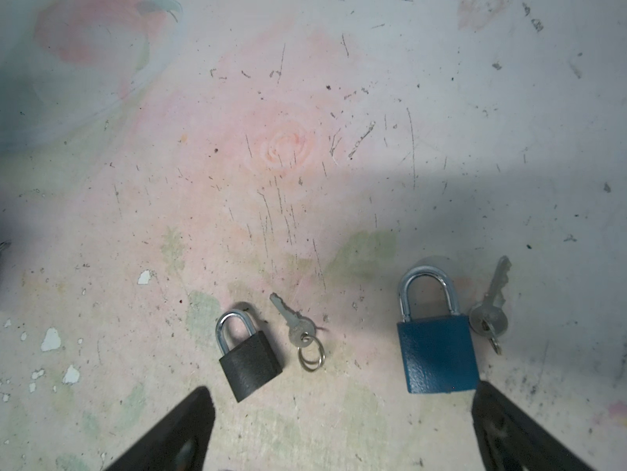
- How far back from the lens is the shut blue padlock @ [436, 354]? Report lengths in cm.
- It's roughly 13.3 cm from the lens.
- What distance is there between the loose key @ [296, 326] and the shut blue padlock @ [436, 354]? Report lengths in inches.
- It's about 3.3 in.
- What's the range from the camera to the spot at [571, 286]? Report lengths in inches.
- The camera is 5.1 in from the spot at [571, 286].
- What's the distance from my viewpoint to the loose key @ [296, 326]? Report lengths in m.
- Approximately 0.169 m.
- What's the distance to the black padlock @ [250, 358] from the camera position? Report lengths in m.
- I'd say 0.167 m.
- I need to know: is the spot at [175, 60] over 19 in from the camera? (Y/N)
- N.
